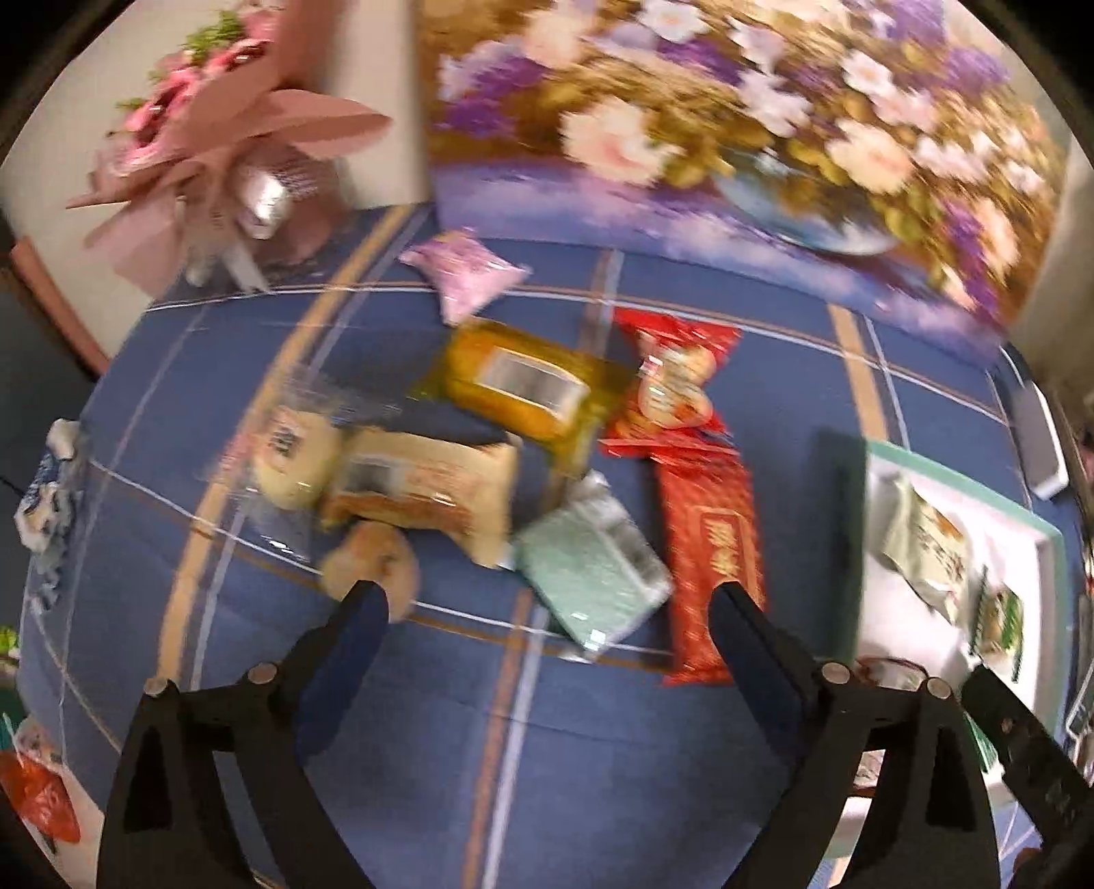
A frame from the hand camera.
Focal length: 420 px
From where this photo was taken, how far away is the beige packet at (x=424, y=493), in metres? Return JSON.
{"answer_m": 0.177}

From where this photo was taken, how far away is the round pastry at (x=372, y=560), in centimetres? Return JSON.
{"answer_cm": 17.8}

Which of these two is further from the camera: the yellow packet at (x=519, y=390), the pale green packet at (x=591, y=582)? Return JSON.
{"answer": "yellow packet"}

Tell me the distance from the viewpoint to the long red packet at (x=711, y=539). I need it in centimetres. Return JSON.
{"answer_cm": 18.9}

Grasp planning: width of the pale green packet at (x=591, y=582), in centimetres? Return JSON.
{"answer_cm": 5.3}

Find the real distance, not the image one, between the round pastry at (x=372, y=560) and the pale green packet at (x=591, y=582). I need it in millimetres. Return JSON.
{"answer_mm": 99}

